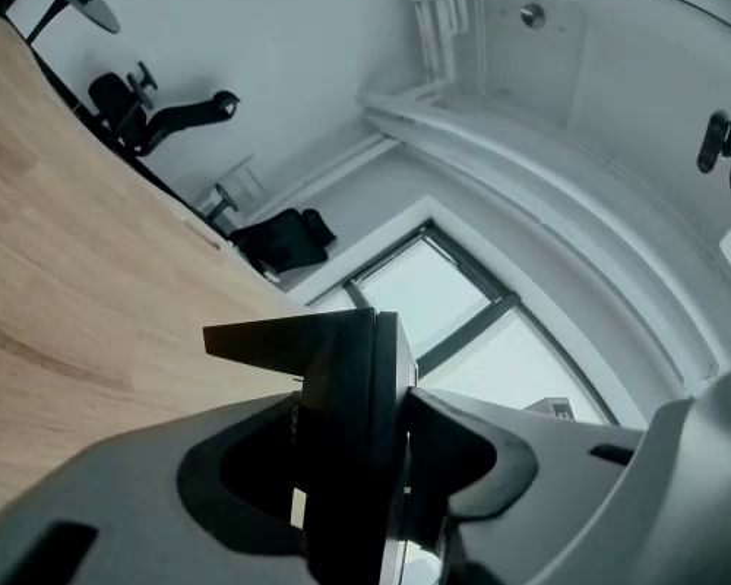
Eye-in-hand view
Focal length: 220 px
For this image, determine the depth of the surface at [237, 100]. Give it in m.
Answer:
Approximately 1.10 m.
Determine whether the surface at [453, 129] is positioned farther from the camera than the surface at [296, 173]. True or false?
Answer:
False.
Does the gap between the lens and the surface at [452, 274] exceed 1 m? True or false?
Answer:
True.
What is the depth value of the surface at [357, 265]? Give it in m.
Answer:
The camera is 1.83 m from the surface at [357, 265].
What depth would a depth sensor at the camera report for the surface at [474, 127]? Give it in m.
Answer:
It's 1.08 m away.
Tell me the distance from the viewpoint to the surface at [528, 135]. Give it in m.
Answer:
The depth is 1.46 m.
What's the as-the-crow-flies distance from the surface at [528, 135] to the surface at [453, 129]? Give it in m.
Answer:
It's about 0.98 m.
